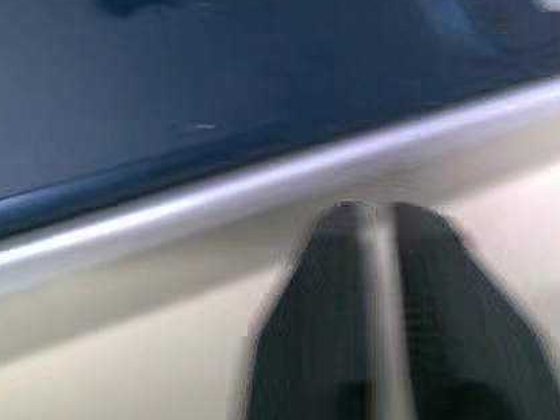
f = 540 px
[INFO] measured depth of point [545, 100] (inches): 5
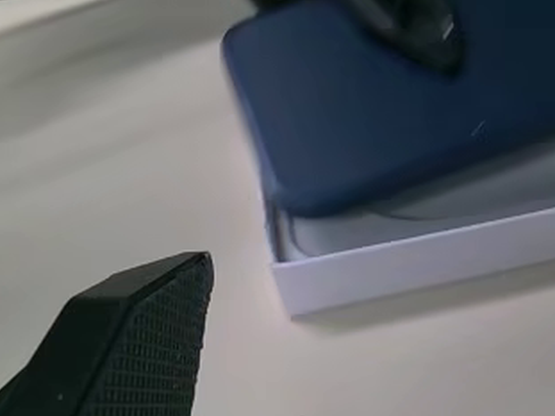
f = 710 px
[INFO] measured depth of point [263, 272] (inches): 8
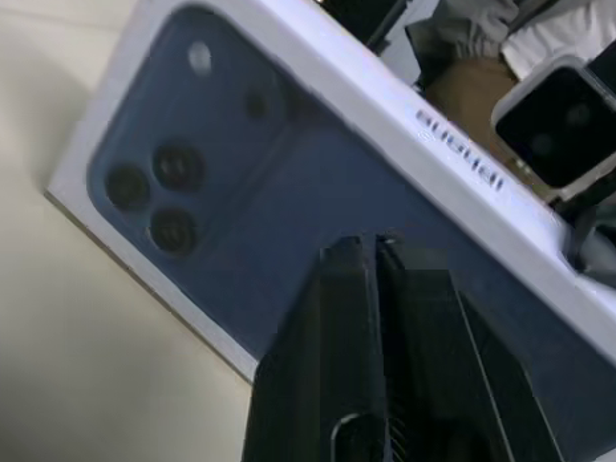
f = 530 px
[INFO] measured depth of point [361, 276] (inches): 3
